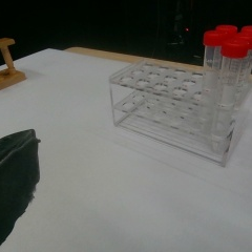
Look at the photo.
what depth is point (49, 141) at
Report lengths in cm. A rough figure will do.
roughly 31 cm

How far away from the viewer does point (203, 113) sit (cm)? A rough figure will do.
roughly 23 cm

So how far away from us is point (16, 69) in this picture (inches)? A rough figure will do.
roughly 20 in

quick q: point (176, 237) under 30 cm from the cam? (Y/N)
Y

